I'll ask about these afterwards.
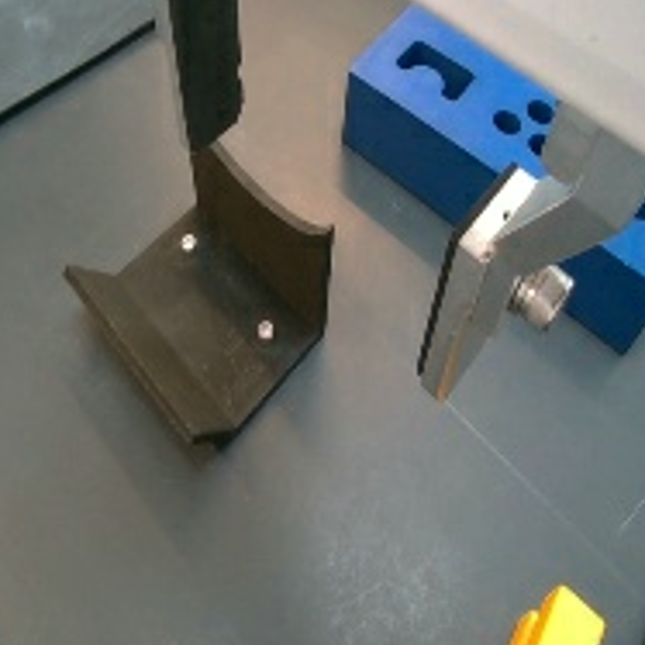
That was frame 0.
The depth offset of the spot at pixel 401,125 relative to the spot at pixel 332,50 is -10.0 centimeters.
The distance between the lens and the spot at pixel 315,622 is 26.9 centimeters.
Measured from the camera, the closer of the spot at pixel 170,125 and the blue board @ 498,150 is the blue board @ 498,150.
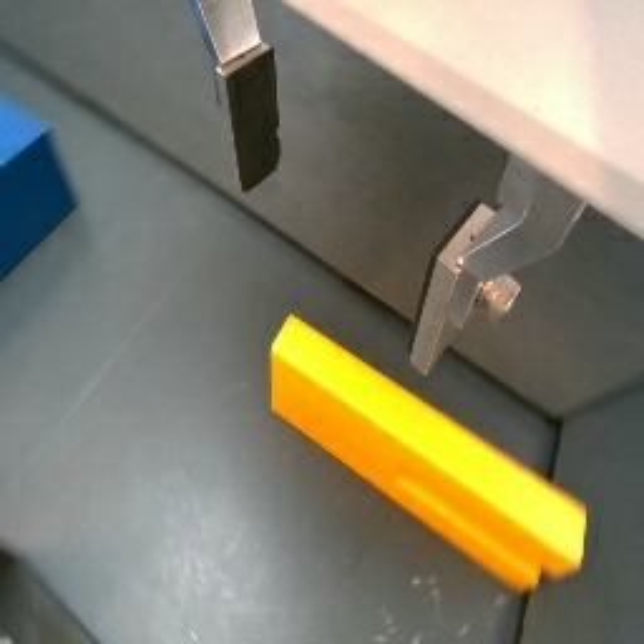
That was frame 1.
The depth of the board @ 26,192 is 25.9 centimeters.
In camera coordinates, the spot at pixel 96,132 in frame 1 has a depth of 33.7 centimeters.
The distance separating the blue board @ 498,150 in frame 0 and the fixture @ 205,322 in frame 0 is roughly 20.7 centimeters.
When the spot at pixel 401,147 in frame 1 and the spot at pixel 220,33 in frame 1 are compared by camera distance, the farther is the spot at pixel 401,147 in frame 1.
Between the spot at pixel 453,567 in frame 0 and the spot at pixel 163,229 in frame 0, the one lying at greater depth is the spot at pixel 163,229 in frame 0.
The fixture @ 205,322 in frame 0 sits 33.6 centimeters from the camera.
